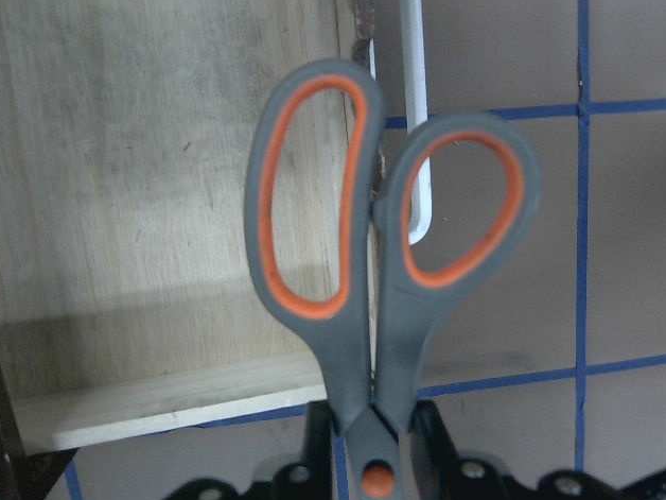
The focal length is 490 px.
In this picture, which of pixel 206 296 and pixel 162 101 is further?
pixel 206 296

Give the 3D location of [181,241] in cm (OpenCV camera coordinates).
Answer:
(-8.7, -0.5, 28.5)

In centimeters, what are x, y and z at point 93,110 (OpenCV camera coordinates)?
(-12.8, -7.4, 26.3)

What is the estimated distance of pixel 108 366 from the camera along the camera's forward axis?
0.287 m

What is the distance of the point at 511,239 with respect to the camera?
0.134 m

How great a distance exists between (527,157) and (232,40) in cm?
19.9

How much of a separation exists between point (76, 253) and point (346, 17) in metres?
0.190

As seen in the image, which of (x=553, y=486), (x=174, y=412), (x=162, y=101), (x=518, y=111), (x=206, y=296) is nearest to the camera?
(x=553, y=486)

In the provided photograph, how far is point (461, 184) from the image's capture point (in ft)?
1.387

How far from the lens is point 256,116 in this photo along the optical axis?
0.282m

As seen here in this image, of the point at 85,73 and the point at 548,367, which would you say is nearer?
the point at 85,73

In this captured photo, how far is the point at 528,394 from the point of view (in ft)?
1.538

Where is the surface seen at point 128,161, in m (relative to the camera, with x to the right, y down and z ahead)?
(-0.112, -0.048, 0.271)

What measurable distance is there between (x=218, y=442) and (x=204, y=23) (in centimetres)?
34.6

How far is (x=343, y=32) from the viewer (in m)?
0.237

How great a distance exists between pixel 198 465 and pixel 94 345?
21.5cm

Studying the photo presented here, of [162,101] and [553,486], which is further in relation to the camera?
[162,101]

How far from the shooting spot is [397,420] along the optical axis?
14.5 centimetres

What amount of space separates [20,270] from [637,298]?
49.9 centimetres

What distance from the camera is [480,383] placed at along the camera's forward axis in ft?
1.512

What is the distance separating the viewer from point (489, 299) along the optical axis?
446 mm

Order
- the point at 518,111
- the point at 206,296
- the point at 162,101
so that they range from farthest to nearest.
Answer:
the point at 518,111
the point at 206,296
the point at 162,101

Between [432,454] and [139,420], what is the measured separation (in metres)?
0.175
